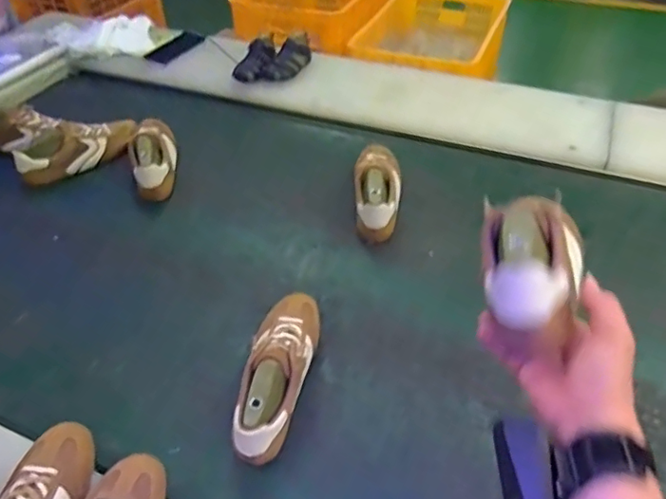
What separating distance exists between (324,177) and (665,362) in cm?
66.5

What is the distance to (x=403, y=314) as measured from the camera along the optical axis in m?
0.86

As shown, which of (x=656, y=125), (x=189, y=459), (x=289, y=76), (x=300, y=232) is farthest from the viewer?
(x=289, y=76)

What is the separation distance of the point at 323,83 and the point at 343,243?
1.717 feet

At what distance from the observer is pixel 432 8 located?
2.16 metres

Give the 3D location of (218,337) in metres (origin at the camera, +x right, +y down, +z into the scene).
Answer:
(-0.180, 0.137, 0.848)

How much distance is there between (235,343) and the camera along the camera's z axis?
828mm

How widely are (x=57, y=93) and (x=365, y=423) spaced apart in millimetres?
1154

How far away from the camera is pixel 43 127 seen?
1158 millimetres

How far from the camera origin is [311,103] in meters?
1.32

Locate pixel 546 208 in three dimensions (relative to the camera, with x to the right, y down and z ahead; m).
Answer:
(0.190, -0.037, 0.483)

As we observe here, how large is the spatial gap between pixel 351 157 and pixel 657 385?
2.305 ft

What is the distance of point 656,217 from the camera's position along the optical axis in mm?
928

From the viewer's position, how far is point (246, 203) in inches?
41.25

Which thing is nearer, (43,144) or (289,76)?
(43,144)

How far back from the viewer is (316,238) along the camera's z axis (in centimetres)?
98.1

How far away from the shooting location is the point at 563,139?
1.11 m

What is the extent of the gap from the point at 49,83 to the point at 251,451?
1199 millimetres

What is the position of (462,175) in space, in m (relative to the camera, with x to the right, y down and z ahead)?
(0.247, -0.142, 1.037)

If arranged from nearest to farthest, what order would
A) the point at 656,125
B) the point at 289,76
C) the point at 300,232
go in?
the point at 300,232 < the point at 656,125 < the point at 289,76

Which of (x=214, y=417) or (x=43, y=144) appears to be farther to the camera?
(x=43, y=144)

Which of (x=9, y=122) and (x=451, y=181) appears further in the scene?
(x=9, y=122)

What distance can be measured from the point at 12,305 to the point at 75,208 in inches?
8.84
